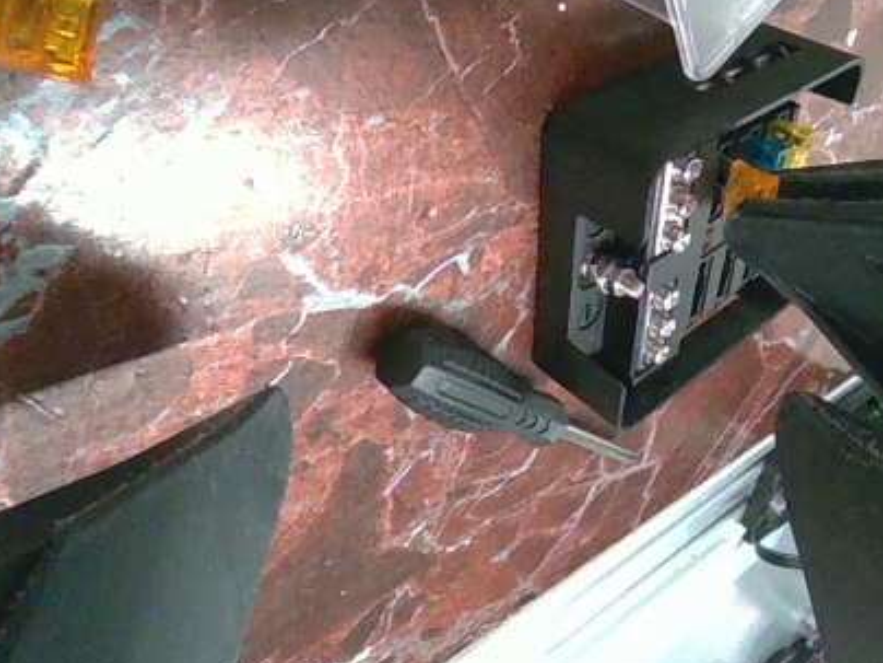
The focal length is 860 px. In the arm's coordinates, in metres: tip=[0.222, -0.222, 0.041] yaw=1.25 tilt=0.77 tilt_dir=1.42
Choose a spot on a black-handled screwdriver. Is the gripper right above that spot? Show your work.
Black-handled screwdriver: at (438, 373)
Spot straight below the gripper: (350, 271)
Offset right in the picture ≈ 0.009 m
Offset up in the picture ≈ -0.026 m
Picture right, in the arm's axes = (cos(yaw), sin(yaw)) = (cos(1.25), sin(1.25)) = (0.315, 0.949)
Picture up, in the arm's axes = (-sin(yaw), cos(yaw)) = (-0.949, 0.315)
Move = offset right * picture right + offset up * picture up = 0.009 * (0.315, 0.949) + (-0.026) * (-0.949, 0.315) = (0.028, 0.000) m
New position = tip + move = (0.222, -0.222) + (0.028, 0.000) = (0.250, -0.222) m
Length of the move = sqrt(0.028^2 + 0.000^2) = 0.028 m
Lined up (within 0.02 m)? 0.028 >= 0.02, so no
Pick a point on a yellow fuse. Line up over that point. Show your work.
Yellow fuse: at (25, 18)
Spot straight below the gripper: (350, 271)
Offset right in the picture ≈ -0.038 m
Offset up in the picture ≈ 0.067 m
Picture right, in the arm's axes = (cos(yaw), sin(yaw)) = (cos(1.25), sin(1.25)) = (0.315, 0.949)
Picture up, in the arm's axes = (-sin(yaw), cos(yaw)) = (-0.949, 0.315)
Move = offset right * picture right + offset up * picture up = -0.038 * (0.315, 0.949) + 0.067 * (-0.949, 0.315) = (-0.076, -0.015) m
New position = tip + move = (0.222, -0.222) + (-0.076, -0.015) = (0.146, -0.237) m
Length of the move = sqrt((-0.076)^2 + (-0.015)^2) = 0.077 m
Lined up before the move (within 0.02 m)? 0.077 >= 0.02, so no
